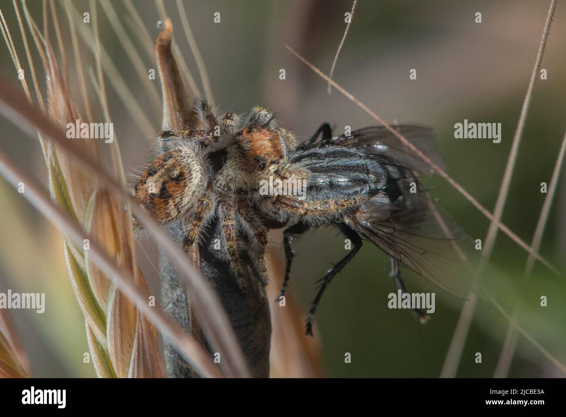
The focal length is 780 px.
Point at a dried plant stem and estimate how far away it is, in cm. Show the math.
Position in the image: (432, 165)
Endpoints: (287, 45), (560, 276)
Apparent size = √((560 - 287)² + (276 - 45)²) = 358 px
Physical size ≈ 2.1 cm
Distance from the camera = focal length × physical size / apparent size = 780 × 2.1 / 358 = 4.6 cm
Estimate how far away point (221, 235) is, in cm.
5.2
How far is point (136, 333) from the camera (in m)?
0.044
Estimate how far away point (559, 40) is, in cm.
7.4
